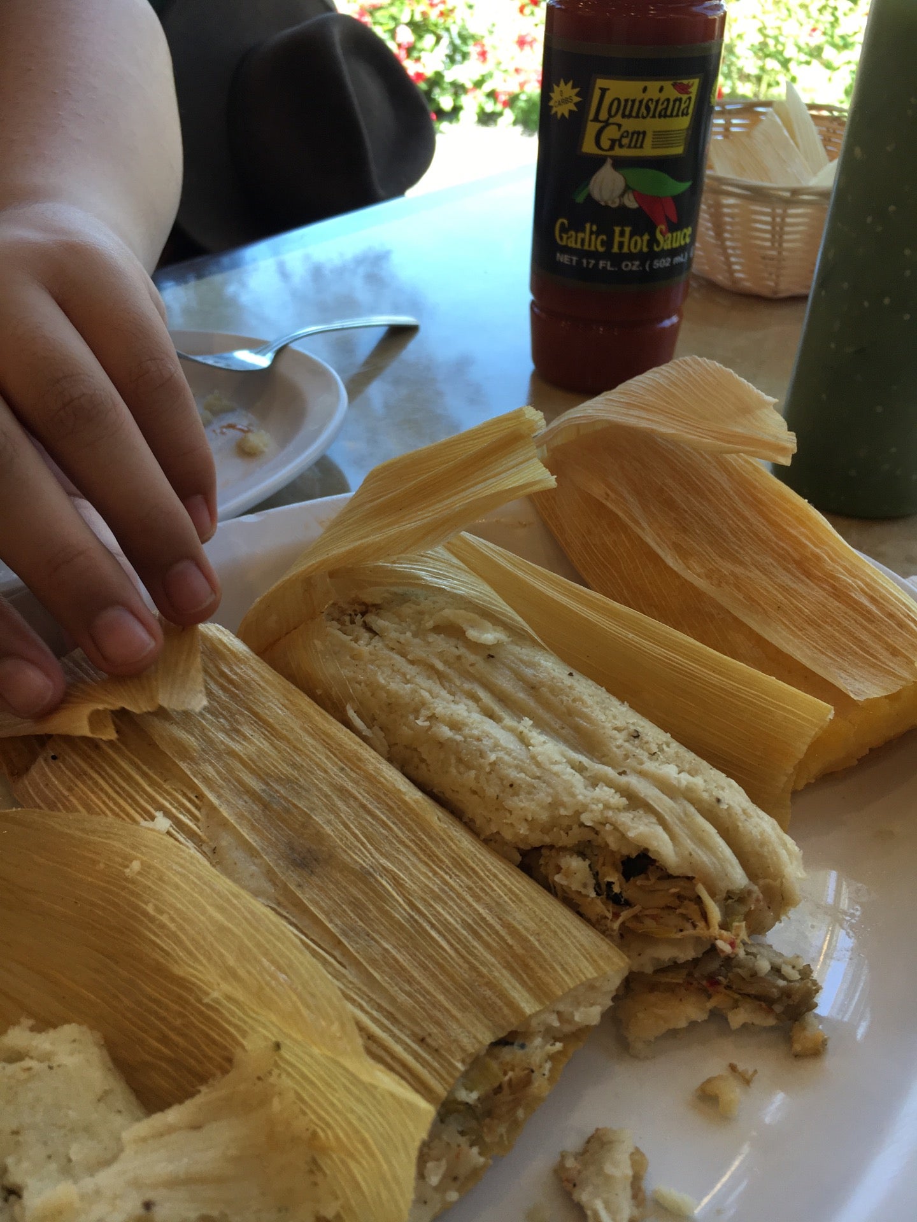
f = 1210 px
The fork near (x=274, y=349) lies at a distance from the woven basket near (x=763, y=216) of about 286 millimetres.
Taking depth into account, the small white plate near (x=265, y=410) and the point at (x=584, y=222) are 181 millimetres apart.
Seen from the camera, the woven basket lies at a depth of 683 millimetres.
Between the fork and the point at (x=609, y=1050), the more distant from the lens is the fork.
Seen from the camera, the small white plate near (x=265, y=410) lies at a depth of 611 millimetres.
